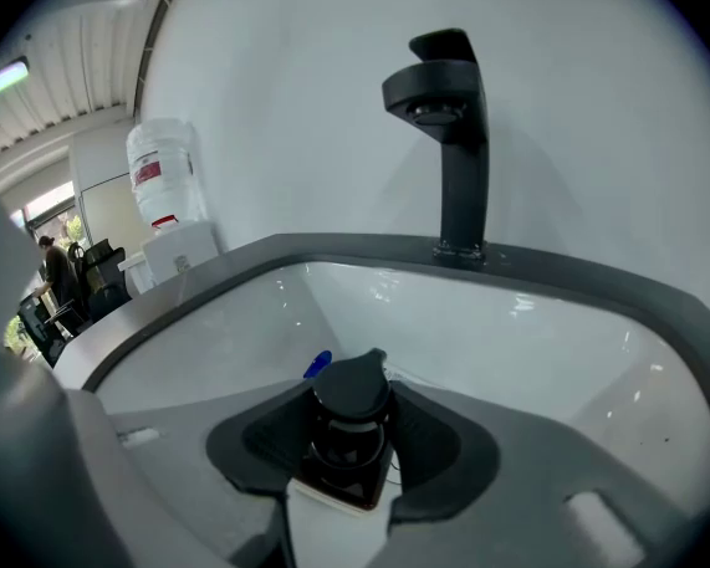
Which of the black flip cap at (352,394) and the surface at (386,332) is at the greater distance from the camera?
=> That would be the surface at (386,332).
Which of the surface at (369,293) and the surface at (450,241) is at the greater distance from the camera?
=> That would be the surface at (369,293).
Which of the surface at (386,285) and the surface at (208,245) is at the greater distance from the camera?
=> That would be the surface at (208,245).
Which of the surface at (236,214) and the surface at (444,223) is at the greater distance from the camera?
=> That would be the surface at (236,214).
